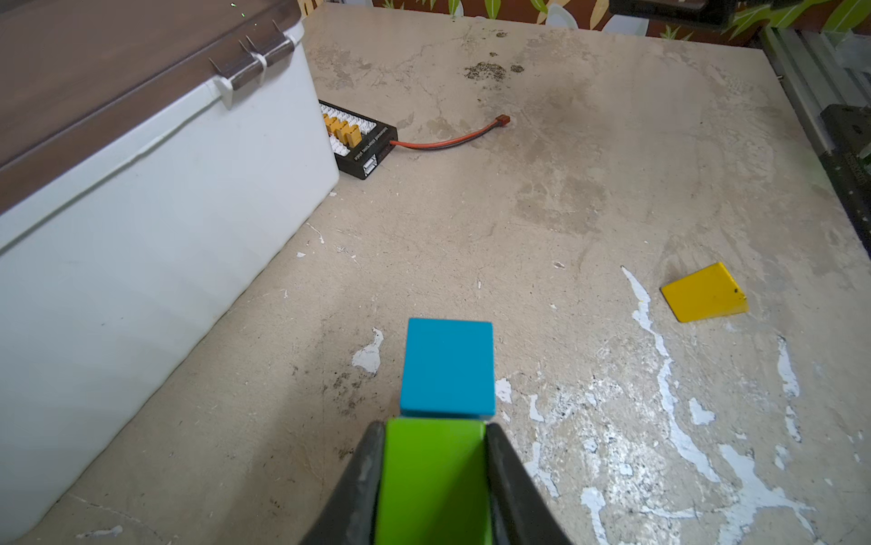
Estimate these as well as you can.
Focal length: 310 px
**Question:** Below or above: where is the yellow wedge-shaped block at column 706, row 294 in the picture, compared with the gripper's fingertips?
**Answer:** above

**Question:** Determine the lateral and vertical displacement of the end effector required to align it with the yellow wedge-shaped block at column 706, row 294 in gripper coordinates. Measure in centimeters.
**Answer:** 20.4 cm to the right / 2.9 cm down

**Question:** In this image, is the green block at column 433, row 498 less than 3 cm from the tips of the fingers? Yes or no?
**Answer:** yes

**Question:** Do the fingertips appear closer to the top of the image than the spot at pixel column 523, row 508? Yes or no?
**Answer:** yes

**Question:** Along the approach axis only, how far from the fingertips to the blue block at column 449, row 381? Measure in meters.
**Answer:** 0.010 m

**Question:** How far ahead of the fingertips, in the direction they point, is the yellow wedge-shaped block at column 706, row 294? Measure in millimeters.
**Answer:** 130 mm

